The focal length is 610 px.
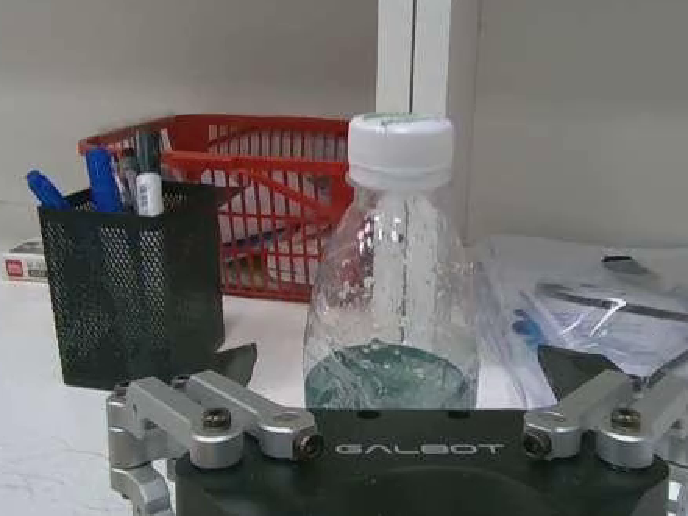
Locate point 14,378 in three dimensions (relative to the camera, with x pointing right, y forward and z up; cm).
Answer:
(-19.7, 37.8, -7.2)

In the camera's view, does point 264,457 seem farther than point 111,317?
No

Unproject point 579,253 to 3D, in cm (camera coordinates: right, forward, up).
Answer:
(19.5, 49.8, 0.4)

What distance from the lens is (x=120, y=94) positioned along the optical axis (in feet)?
2.068

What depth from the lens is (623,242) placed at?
1.812 feet

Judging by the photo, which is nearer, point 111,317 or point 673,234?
point 111,317

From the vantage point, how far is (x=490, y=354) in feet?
1.309

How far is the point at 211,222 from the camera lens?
1.217 feet

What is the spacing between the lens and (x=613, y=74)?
1.646 ft

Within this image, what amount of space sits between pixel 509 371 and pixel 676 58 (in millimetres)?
312

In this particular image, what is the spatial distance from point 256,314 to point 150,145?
0.146 metres

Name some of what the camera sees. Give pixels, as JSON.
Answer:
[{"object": "clear plastic bottle", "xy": [392, 282]}]

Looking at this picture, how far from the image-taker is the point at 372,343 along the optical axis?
0.175 meters

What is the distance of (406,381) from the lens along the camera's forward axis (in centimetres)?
17.5

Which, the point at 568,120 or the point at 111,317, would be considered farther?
the point at 568,120

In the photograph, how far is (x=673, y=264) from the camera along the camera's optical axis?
0.464 metres

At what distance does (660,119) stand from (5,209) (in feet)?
2.225

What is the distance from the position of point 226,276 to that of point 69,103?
1.050 feet
